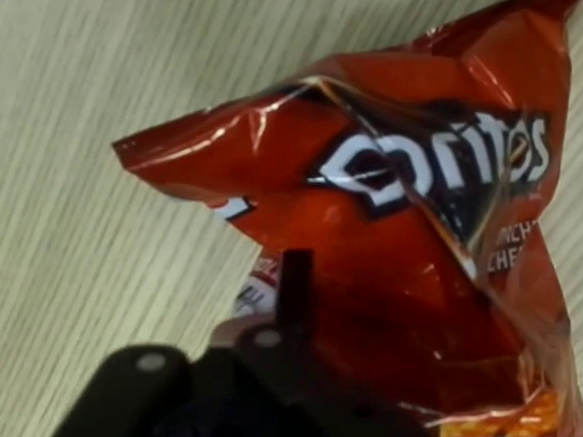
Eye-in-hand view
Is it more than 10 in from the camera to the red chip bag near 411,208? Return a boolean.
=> false
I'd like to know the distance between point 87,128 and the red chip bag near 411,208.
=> roughly 119 mm
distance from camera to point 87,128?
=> roughly 227 mm
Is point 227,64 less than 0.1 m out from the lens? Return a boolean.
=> false
